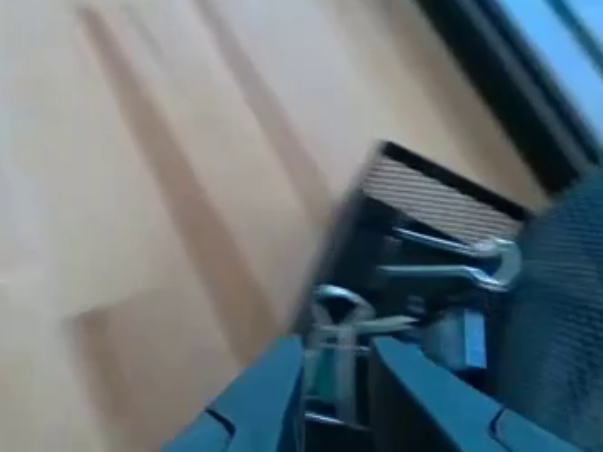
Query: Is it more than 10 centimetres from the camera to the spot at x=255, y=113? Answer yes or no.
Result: yes
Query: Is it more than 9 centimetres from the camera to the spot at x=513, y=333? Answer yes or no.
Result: yes
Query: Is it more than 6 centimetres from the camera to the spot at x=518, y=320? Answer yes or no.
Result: yes
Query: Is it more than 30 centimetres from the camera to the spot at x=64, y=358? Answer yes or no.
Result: no
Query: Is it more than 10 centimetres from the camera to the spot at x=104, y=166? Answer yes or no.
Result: yes
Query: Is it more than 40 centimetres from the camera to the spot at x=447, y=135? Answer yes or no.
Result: no
